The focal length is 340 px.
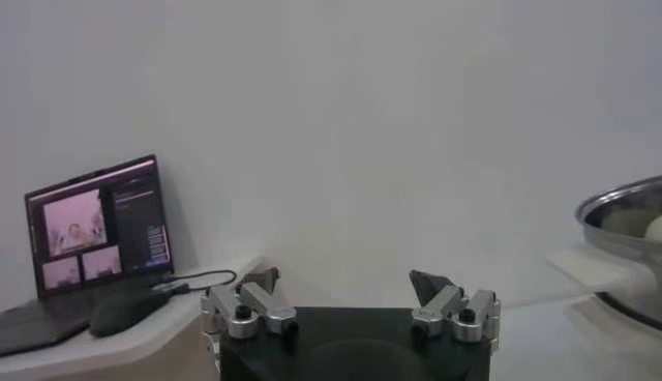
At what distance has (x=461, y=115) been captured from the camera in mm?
620

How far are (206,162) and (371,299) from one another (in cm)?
44.4

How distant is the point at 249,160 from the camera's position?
2.312 feet

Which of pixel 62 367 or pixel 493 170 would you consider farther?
pixel 493 170

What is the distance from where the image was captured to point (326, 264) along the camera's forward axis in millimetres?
681

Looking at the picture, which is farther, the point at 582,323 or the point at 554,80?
the point at 554,80

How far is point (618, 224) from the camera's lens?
0.38 m

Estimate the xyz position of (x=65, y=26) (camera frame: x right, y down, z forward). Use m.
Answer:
(-0.612, -0.390, 0.780)

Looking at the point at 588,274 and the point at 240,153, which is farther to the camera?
the point at 240,153

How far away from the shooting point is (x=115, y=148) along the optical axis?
76.8cm

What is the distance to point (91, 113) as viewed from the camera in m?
0.78

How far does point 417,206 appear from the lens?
64.2 cm

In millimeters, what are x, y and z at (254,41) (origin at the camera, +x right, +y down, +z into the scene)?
(-155, -313, 691)

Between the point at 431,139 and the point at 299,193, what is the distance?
0.901 ft

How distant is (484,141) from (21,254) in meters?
1.09

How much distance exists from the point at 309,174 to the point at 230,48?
1.021 feet

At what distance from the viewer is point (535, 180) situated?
1.971 ft

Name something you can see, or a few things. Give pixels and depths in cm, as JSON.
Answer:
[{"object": "laptop", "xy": [98, 224], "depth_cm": 74.8}]
